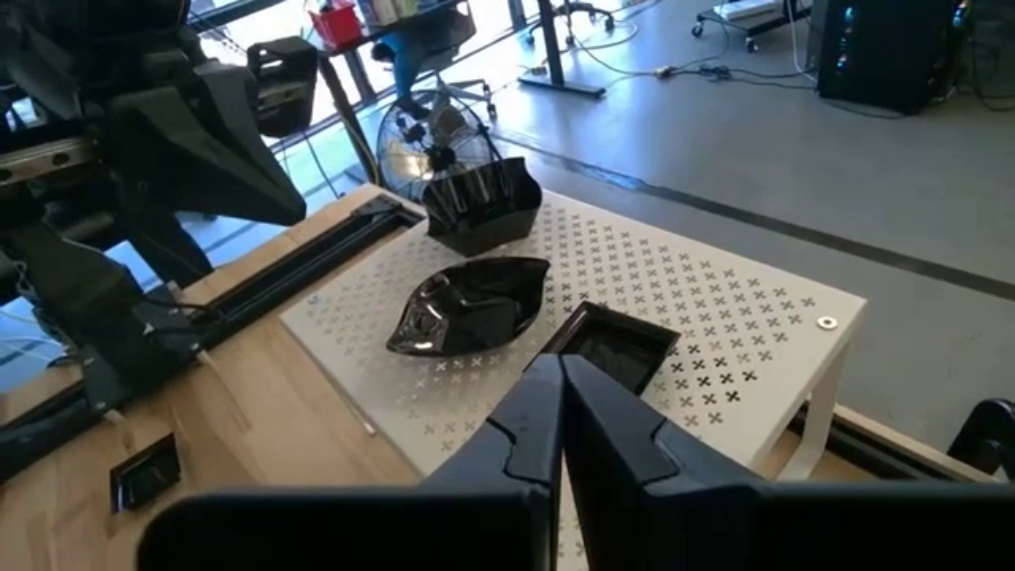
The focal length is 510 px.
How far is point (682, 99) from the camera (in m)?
2.851
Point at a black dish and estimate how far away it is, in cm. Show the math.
Position in the image: (473, 306)
Edges: (400, 321), (541, 293)
Apparent size = √((541 - 400)² + (321 - 293)²) = 144 px
Physical size ≈ 8.9 cm
Distance from the camera = focal length × physical size / apparent size = 510 × 8.9 / 144 = 31.5 cm
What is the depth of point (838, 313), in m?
0.276
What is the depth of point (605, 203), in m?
2.240
